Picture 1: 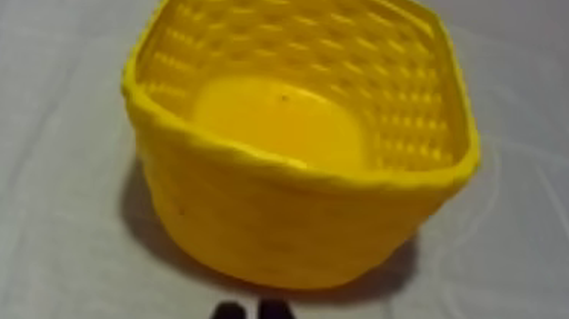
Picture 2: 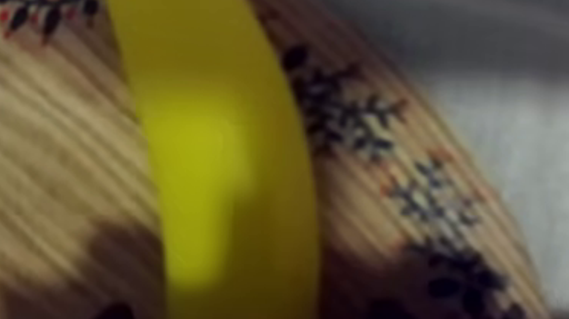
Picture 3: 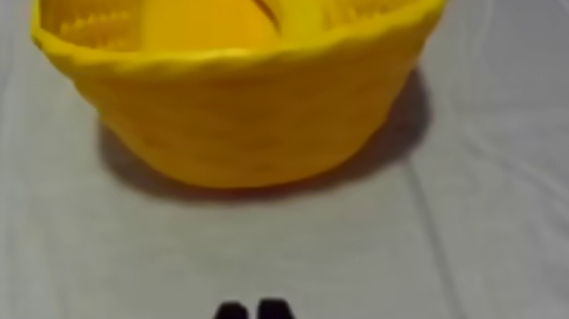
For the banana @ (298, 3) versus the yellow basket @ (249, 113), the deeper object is the banana.
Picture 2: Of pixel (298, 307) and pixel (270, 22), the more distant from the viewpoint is pixel (270, 22).
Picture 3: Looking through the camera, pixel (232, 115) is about 24 centimetres away.
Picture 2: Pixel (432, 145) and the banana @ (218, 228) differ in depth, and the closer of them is the banana @ (218, 228).
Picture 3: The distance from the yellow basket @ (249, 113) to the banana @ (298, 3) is 17 centimetres.
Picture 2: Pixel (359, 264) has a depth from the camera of 14 centimetres.
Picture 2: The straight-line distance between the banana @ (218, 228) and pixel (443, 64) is 8 centimetres.
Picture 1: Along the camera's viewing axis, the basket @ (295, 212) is 27 centimetres out.
